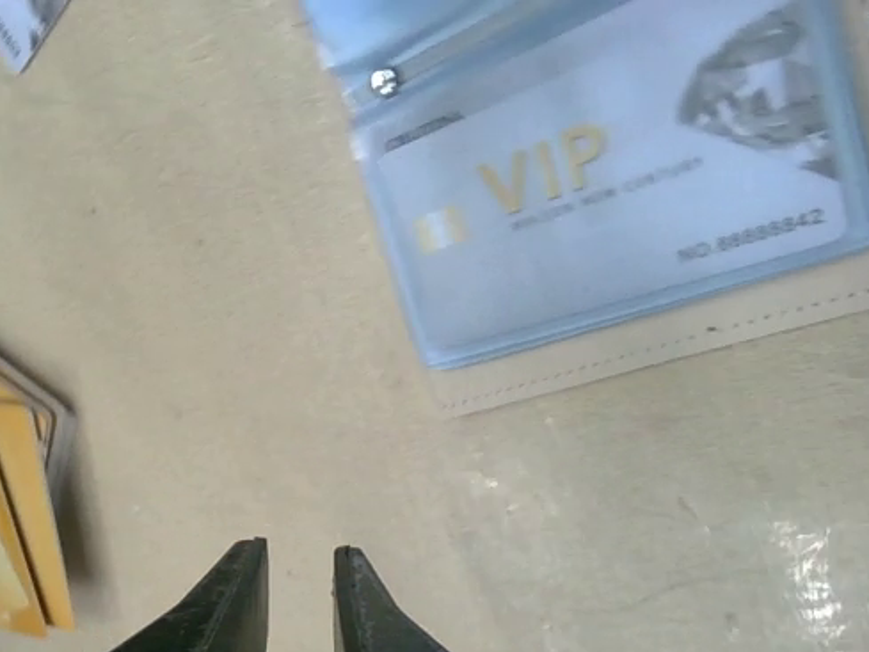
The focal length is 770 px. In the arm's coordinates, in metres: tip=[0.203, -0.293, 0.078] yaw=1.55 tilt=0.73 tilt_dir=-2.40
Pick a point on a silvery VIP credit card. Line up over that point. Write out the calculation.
Silvery VIP credit card: at (612, 176)
Going straight down, the gripper lands at: (441, 453)
Gap right in the picture ≈ 0.036 m
Gap up in the picture ≈ 0.071 m
Picture right, in the arm's axes = (cos(yaw), sin(yaw)) = (cos(1.55), sin(1.55)) = (0.021, 1.000)
Picture up, in the arm's axes = (-sin(yaw), cos(yaw)) = (-1.000, 0.021)
Move = gap right * picture right + gap up * picture up = 0.036 * (0.021, 1.000) + 0.071 * (-1.000, 0.021) = (-0.070, 0.037) m
New position = tip + move = (0.203, -0.293) + (-0.070, 0.037) = (0.133, -0.256) m
Distance to move = sqrt((-0.070)^2 + 0.037^2) = 0.079 m
Already lined up (within 0.02 m)? 0.079 >= 0.02, so no
